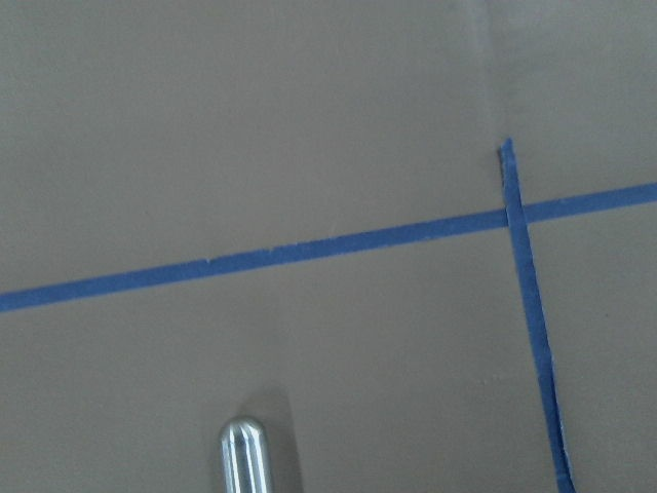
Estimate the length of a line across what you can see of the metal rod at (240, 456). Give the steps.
Actual span: about 2.4 cm
Edges: (222, 459), (268, 453)
Span in pixels = sqrt((268 - 222)^2 + (459 - 453)^2) = 46 px
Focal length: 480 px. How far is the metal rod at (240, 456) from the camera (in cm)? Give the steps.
Distance from the camera = focal length * actual span / span in pixels = 480 * 2.4 / 46 = 25.0 cm
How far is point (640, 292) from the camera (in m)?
0.25
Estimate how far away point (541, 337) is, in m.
0.25
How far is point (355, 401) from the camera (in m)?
0.25
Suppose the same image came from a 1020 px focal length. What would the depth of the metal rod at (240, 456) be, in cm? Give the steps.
Distance from the camera = focal length * actual span / span in pixels = 1020 * 2.4 / 46 = 53.2 cm
